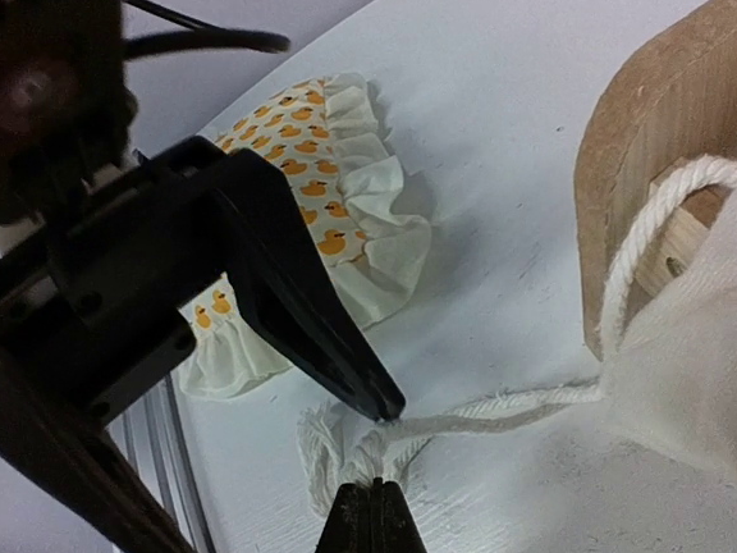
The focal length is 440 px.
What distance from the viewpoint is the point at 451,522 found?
18.2cm

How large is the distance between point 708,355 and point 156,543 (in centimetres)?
12.1

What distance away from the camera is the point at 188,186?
0.117 meters

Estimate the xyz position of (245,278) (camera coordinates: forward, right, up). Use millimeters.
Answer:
(138, -40, -1)

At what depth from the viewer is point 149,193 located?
0.112 metres

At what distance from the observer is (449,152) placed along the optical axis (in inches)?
11.45

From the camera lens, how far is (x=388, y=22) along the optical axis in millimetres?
422

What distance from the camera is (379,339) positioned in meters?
0.248

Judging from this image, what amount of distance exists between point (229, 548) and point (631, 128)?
281 mm

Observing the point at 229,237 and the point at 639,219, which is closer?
the point at 639,219

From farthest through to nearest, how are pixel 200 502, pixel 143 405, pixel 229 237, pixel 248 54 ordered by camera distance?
pixel 248 54, pixel 143 405, pixel 200 502, pixel 229 237

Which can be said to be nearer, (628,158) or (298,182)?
(628,158)

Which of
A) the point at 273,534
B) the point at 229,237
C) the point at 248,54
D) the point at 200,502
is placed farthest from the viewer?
the point at 248,54

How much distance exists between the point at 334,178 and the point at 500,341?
0.461 ft

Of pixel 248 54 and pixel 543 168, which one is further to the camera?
pixel 248 54

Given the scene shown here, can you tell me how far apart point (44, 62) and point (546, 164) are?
259mm

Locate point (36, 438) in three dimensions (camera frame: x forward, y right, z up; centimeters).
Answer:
(7.3, -7.3, -3.5)

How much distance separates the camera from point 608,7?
0.966 ft

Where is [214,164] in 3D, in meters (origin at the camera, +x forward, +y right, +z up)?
(0.123, -0.046, 0.034)

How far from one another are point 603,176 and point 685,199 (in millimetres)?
22

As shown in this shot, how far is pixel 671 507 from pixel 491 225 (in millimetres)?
178

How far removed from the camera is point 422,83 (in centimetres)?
34.2

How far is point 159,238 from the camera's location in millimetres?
113
